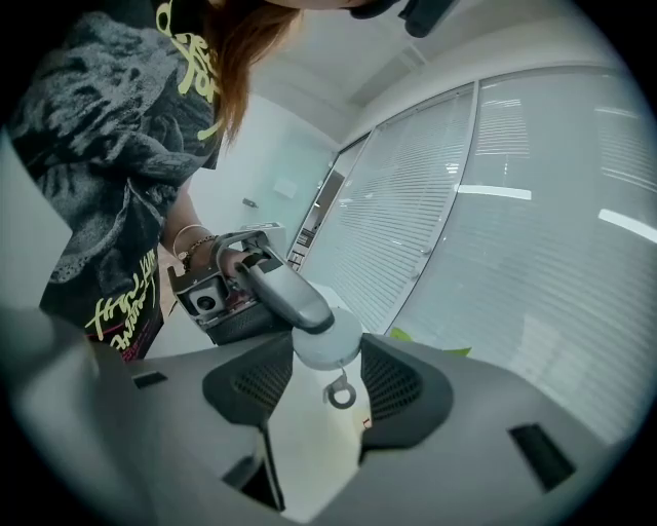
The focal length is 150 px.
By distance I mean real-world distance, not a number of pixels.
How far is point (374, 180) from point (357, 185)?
0.20 m

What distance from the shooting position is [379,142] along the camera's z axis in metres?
1.10

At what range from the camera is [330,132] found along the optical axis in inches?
67.75

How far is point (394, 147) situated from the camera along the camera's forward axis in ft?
2.91

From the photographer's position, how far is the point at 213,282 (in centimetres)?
12.6

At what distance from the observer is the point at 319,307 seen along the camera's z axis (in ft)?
0.35

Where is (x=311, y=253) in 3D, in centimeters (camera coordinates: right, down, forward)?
(-15.9, -8.8, 142.3)

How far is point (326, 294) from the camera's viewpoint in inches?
28.78

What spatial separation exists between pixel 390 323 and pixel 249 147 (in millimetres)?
2236

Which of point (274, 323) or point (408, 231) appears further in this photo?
point (408, 231)

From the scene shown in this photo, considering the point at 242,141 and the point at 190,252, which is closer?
the point at 190,252

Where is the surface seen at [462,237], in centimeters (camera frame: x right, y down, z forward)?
(43.4, -8.1, 40.7)

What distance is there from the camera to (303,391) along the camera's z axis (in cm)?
22.2

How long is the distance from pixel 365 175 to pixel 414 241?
800 millimetres

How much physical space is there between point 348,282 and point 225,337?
2.406 feet

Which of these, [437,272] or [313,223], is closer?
[437,272]

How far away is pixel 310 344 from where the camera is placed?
3.72 inches
